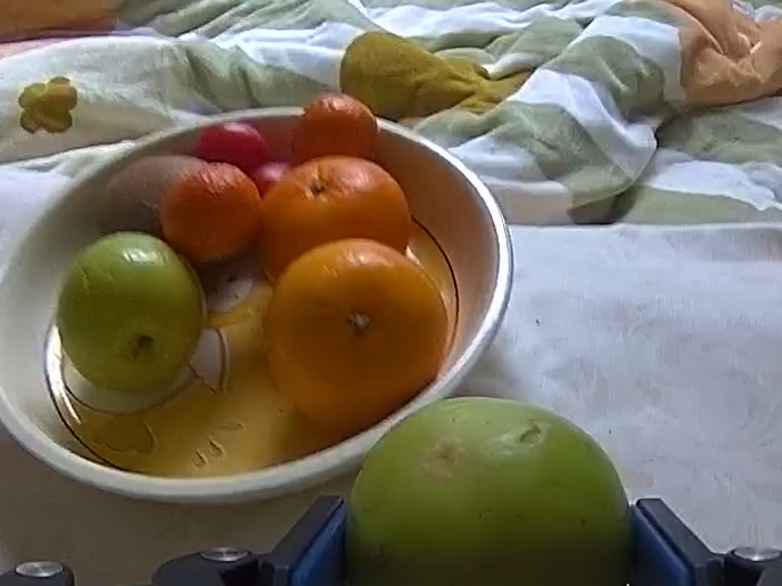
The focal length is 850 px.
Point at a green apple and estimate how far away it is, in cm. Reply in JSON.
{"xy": [487, 543], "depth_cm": 11.4}
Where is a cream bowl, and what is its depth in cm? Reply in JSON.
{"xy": [18, 401], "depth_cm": 25.5}
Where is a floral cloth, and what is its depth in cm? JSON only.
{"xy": [758, 344], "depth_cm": 31.0}
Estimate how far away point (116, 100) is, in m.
0.729
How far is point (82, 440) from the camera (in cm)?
26.6
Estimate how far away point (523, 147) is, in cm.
59.8
